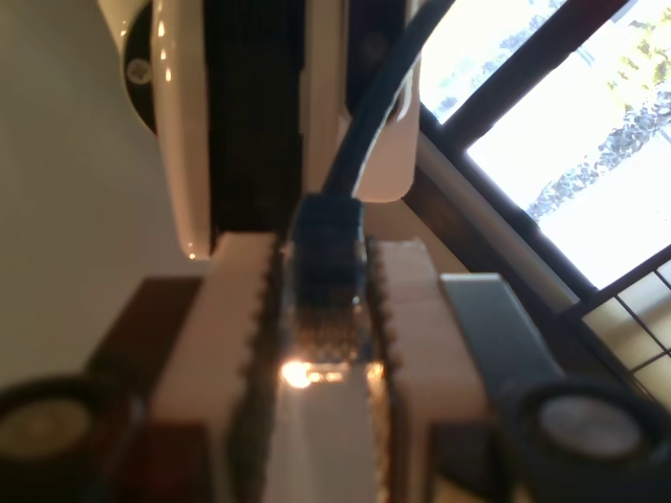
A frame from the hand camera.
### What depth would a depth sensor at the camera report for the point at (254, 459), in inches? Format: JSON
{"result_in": 3}

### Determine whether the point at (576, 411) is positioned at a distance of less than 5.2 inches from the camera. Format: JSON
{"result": true}

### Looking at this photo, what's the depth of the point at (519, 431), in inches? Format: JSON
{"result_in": 3}

